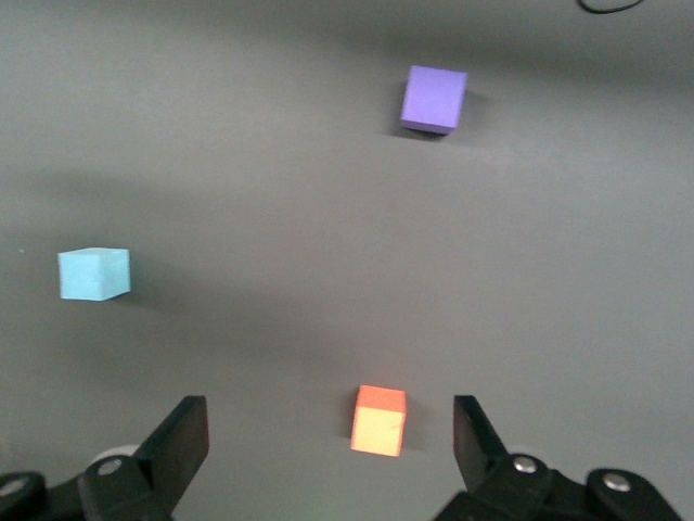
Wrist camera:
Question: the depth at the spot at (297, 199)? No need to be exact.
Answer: 56 centimeters

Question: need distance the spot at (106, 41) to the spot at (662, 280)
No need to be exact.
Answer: 79 centimeters

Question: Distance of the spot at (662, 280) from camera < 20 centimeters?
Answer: no

